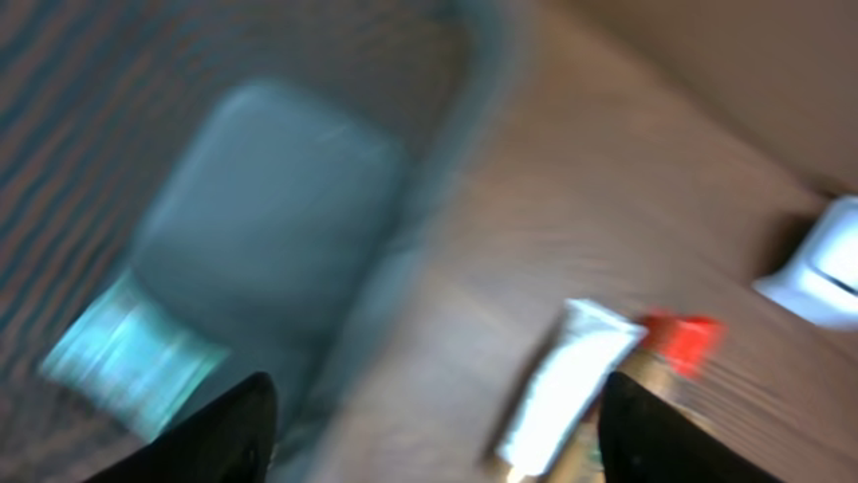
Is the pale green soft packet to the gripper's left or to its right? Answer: left
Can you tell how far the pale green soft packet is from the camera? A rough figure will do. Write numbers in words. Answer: four hundred five millimetres
